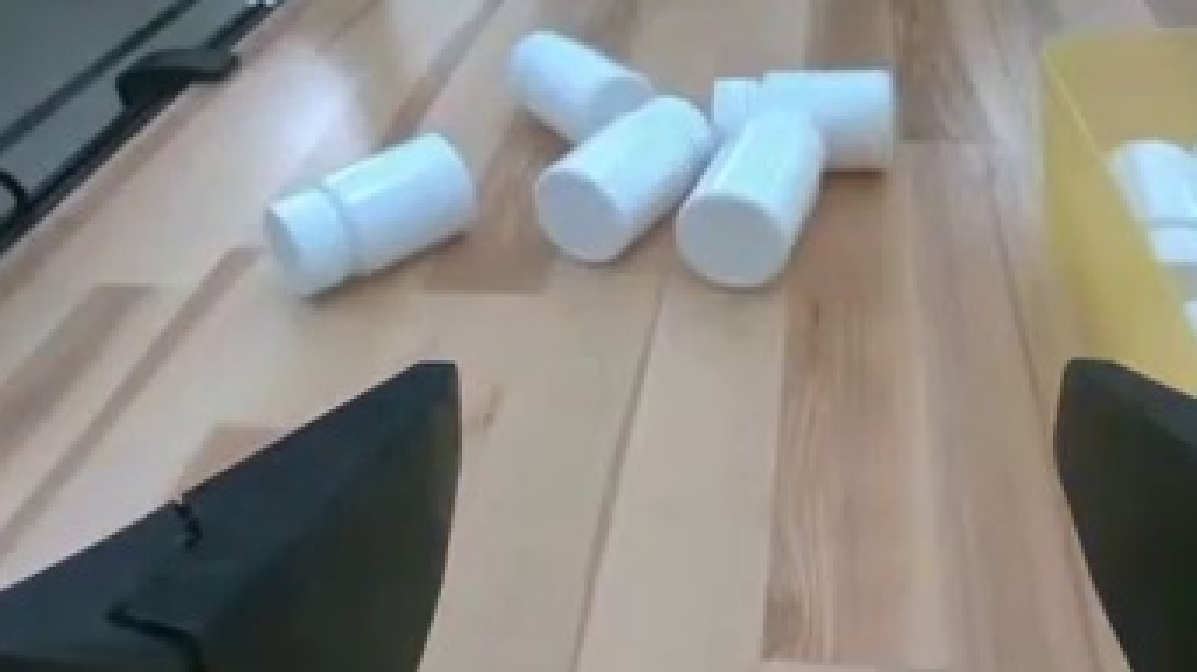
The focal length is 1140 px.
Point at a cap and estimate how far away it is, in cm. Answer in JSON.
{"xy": [313, 243], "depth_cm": 39.6}
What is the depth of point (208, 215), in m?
0.471
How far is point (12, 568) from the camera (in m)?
0.311
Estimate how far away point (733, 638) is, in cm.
27.6
